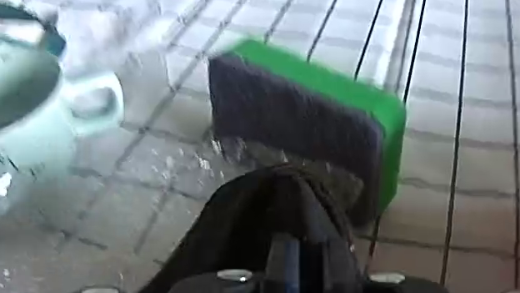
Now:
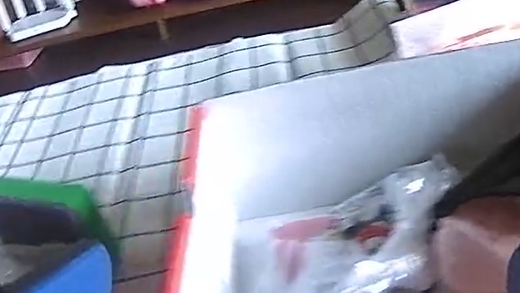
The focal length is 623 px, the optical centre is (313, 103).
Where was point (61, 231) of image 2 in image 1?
[343, 150]
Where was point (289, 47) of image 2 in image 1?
out of view
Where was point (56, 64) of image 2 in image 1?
out of view
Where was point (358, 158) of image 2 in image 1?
out of view
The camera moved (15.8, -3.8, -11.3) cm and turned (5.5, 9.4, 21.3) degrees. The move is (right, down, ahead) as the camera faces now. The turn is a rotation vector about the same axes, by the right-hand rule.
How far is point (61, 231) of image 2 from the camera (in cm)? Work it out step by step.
In image 1: (343, 150)
Lens distortion: too large to triangulate
Depth ≈ 40.8 cm
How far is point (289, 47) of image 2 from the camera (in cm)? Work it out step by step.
In image 1: out of view, so can't triangulate
Depth ≈ 69.8 cm
